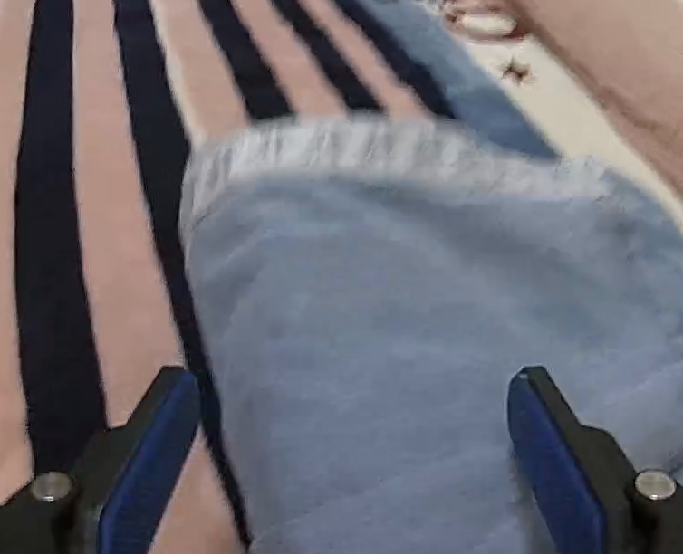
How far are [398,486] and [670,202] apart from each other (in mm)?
380

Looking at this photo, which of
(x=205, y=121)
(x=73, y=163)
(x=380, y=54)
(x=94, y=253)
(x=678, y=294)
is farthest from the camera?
(x=380, y=54)

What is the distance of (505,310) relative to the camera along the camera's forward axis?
0.542 feet

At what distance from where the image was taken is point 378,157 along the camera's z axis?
18.9 centimetres

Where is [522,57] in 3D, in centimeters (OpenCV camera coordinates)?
(17.3, -20.7, 48.0)

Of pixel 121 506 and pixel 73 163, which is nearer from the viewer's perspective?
pixel 121 506

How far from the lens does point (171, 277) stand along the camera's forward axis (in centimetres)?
23.6

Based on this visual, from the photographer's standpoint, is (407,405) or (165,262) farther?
(165,262)

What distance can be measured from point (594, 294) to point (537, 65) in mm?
377

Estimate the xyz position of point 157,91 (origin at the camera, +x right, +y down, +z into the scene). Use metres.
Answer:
(-0.116, -0.114, 0.320)

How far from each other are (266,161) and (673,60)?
45.1 centimetres

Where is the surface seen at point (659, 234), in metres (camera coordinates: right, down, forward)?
(0.128, -0.015, 0.197)

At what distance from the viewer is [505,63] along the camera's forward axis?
0.466 m

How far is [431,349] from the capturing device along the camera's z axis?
14.9 cm

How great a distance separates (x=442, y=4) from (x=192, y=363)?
470 millimetres

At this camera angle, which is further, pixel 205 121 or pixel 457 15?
pixel 457 15

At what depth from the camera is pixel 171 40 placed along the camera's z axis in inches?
14.28

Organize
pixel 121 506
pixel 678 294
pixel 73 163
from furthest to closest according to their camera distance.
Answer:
pixel 73 163, pixel 678 294, pixel 121 506

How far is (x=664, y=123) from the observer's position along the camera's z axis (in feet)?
1.329

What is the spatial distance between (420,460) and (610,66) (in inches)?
18.15

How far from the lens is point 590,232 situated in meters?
0.194

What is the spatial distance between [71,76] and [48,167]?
0.299ft

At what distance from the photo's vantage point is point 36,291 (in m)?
0.211
